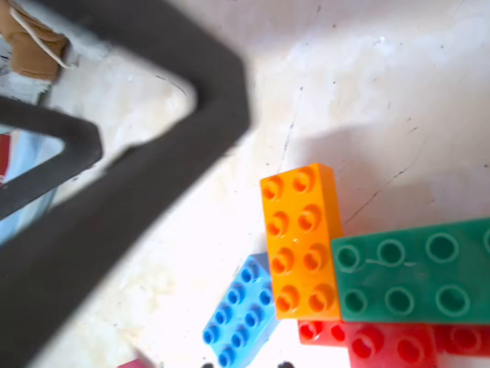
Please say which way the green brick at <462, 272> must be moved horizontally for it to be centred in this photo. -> left
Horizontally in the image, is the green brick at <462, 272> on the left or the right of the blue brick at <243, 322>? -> right
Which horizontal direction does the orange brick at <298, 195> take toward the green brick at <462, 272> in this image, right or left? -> right
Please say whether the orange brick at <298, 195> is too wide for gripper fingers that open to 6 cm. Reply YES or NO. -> NO
